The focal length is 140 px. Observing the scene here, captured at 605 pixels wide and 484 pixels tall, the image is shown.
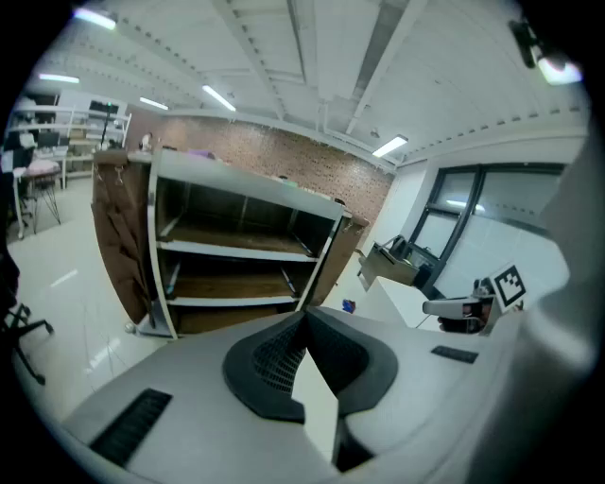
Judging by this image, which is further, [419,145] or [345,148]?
[345,148]

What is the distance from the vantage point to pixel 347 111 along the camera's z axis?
6.966 feet

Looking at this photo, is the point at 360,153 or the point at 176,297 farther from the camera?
the point at 360,153

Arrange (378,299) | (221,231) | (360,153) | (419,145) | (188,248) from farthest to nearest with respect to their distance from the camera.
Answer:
1. (360,153)
2. (419,145)
3. (378,299)
4. (221,231)
5. (188,248)

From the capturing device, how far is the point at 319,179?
363.0 centimetres

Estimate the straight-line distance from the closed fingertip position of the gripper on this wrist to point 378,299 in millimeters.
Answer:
1410

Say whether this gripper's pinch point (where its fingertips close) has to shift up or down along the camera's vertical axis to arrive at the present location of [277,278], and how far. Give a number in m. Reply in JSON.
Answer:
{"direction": "down", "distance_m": 0.219}

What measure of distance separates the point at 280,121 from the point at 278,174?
4.797 feet

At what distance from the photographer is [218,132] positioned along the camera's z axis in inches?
131.04

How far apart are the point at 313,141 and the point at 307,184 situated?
3.906 feet

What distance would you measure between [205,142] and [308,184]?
11.725ft

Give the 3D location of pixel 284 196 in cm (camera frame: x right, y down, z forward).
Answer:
(-7.8, -17.2, 54.6)

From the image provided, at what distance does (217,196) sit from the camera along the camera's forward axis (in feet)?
2.57

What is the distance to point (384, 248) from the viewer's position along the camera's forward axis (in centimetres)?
209.1

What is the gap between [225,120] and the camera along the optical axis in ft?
10.51

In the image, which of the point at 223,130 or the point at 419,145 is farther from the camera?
the point at 223,130

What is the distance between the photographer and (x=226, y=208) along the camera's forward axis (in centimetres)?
84.0

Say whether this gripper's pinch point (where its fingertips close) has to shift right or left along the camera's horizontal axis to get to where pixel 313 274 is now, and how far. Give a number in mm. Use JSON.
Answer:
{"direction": "right", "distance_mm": 45}

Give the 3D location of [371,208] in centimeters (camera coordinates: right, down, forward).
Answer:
(190.3, -87.2, 372.3)

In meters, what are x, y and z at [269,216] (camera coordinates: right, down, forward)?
(-0.240, -0.160, 0.986)

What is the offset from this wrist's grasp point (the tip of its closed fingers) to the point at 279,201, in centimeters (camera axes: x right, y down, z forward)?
(-10.5, -20.3, 43.9)

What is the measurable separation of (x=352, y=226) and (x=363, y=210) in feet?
11.06

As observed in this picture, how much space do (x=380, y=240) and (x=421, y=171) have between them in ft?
5.86

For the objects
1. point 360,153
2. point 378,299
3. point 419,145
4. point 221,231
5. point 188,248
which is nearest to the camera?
point 188,248

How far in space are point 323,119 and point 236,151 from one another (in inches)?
100.94

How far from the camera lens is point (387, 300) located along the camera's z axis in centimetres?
110.4

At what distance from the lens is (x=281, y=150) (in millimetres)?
3465
